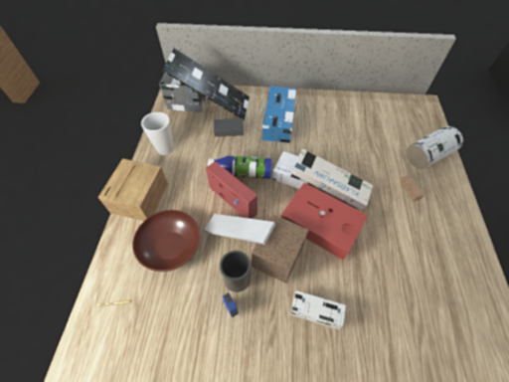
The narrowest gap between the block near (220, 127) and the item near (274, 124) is 5.1 centimetres.
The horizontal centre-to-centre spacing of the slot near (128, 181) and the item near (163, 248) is 15.2 centimetres.
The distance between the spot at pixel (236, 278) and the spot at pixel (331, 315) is 19.2 centimetres.
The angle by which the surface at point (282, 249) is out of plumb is 90 degrees.
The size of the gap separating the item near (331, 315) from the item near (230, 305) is 9.7 centimetres.
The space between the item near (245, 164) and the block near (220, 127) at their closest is 9.6 centimetres.
